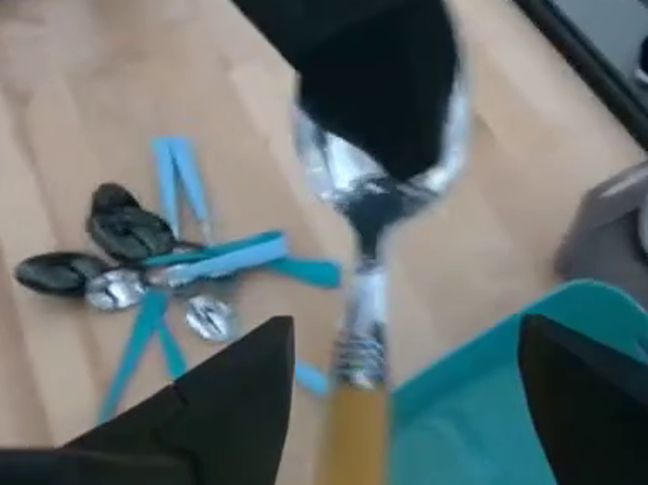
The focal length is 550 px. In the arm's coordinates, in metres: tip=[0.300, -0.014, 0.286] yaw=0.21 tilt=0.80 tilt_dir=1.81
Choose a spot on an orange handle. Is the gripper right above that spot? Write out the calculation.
Orange handle: pixel (350, 441)
Going straight down, the gripper lands at: (378, 455)
Offset right in the image ≈ -0.011 m
Offset up in the image ≈ -0.018 m (measured parallel to the ground, though from here the point appears above the landing spot)
Image right, in the arm's axes = (cos(yaw), sin(yaw)) = (cos(0.21), sin(0.21)) = (0.978, 0.208)
Image up, in the arm's axes = (-sin(yaw), cos(yaw)) = (-0.208, 0.978)
Move = offset right × image right + offset up × image up = -0.011 × (0.978, 0.208) + (-0.018) × (-0.208, 0.978) = (-0.007, -0.020) m
New position = tip + move = (0.300, -0.014) + (-0.007, -0.020) = (0.293, -0.034) m
Distance to move = √((-0.007)² + (-0.020)²) = 0.021 m
Lined up (within 0.02 m)? 0.021 ≥ 0.02, so no
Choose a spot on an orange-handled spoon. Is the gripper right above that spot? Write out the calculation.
Orange-handled spoon: pixel (375, 189)
Going straight down, the gripper lands at: (378, 455)
Offset right in the image ≈ -0.005 m
Offset up in the image ≈ 0.038 m
Image right, in the arm's axes = (cos(yaw), sin(yaw)) = (cos(0.21), sin(0.21)) = (0.978, 0.208)
Image up, in the arm's axes = (-sin(yaw), cos(yaw)) = (-0.208, 0.978)
Move = offset right × image right + offset up × image up = -0.005 × (0.978, 0.208) + 0.038 × (-0.208, 0.978) = (-0.013, 0.036) m
New position = tip + move = (0.300, -0.014) + (-0.013, 0.036) = (0.287, 0.022) m
Distance to move = √((-0.013)² + 0.036²) = 0.038 m
Lined up (within 0.02 m)? 0.038 ≥ 0.02, so no
